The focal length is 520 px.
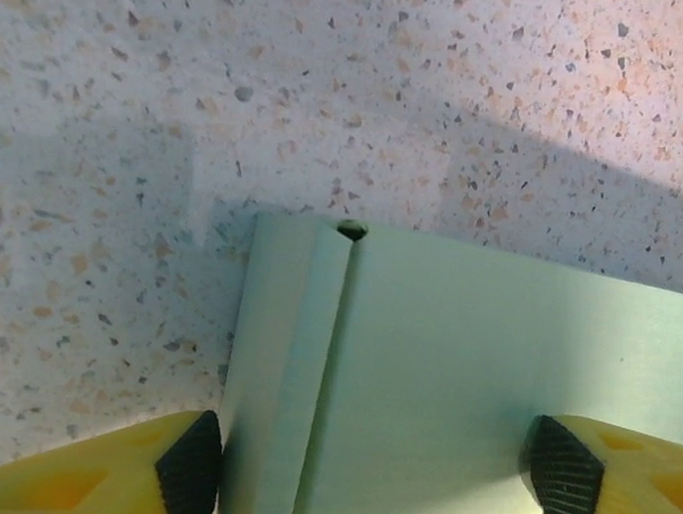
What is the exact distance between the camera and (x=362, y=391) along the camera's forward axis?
0.077 metres

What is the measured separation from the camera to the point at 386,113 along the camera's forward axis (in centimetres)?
11.6

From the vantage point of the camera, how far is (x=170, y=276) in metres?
0.103

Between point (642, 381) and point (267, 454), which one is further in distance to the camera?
point (642, 381)

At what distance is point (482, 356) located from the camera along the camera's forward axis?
0.279ft

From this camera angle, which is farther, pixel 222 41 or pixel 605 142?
pixel 605 142

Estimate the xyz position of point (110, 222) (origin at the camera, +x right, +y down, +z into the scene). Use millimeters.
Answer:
(-43, -6, 98)

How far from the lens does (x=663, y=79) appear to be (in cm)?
14.9

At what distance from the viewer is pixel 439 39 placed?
118 mm

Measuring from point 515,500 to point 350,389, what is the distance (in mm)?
44

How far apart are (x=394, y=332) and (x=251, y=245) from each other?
0.043m

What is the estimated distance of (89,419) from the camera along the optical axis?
102 mm

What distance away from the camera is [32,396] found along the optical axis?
0.097m

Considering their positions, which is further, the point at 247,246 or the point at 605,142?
the point at 605,142

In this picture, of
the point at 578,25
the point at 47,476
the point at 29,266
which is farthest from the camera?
the point at 578,25

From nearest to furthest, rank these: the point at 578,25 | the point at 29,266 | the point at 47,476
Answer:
1. the point at 47,476
2. the point at 29,266
3. the point at 578,25

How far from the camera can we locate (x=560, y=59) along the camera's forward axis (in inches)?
5.22

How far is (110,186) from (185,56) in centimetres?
2.8

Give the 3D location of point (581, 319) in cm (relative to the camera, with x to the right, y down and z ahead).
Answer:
(4.4, 1.2, 9.3)

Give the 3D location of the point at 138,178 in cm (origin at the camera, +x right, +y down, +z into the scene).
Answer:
(-3.8, -1.5, 9.9)

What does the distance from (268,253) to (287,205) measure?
1.9 cm

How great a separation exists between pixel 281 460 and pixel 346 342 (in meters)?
0.019
